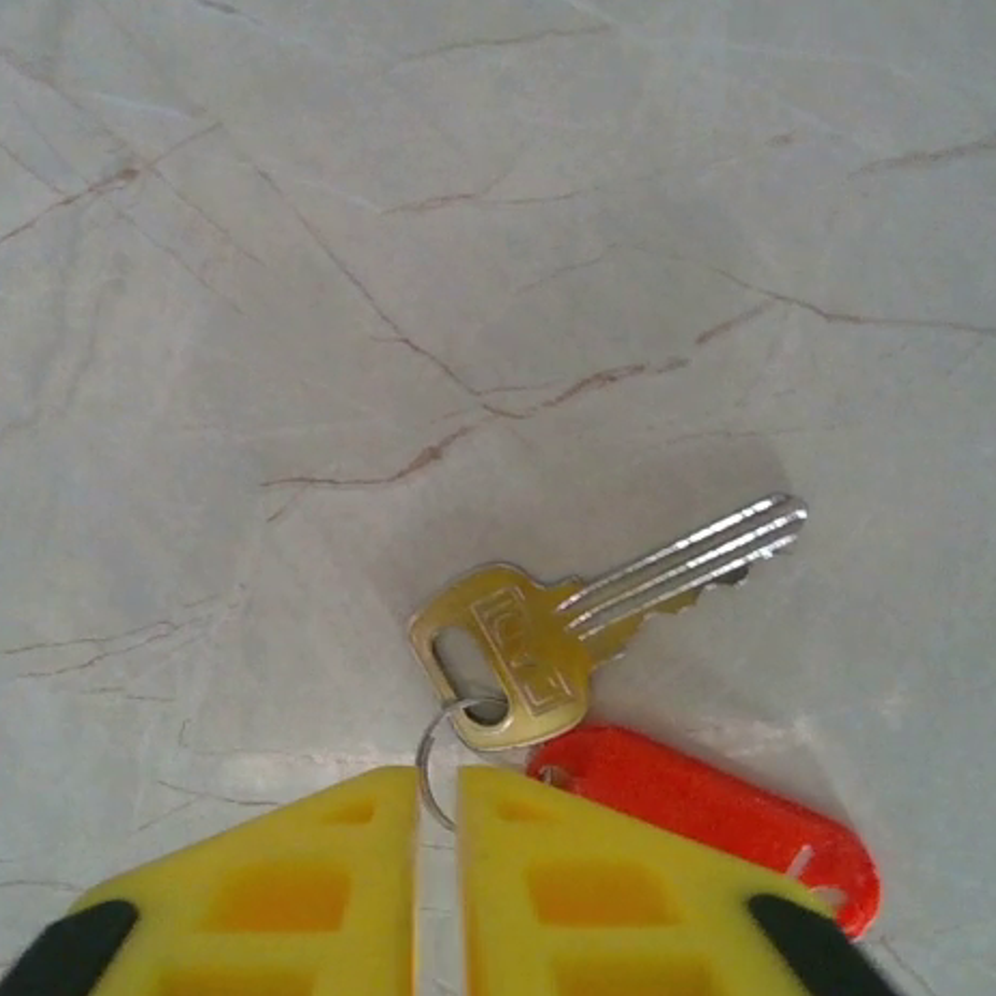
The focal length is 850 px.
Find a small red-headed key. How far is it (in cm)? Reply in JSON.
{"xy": [612, 766], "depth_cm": 11.1}
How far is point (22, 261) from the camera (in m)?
0.115
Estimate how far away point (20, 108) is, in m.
0.110
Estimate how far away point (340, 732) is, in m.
0.121
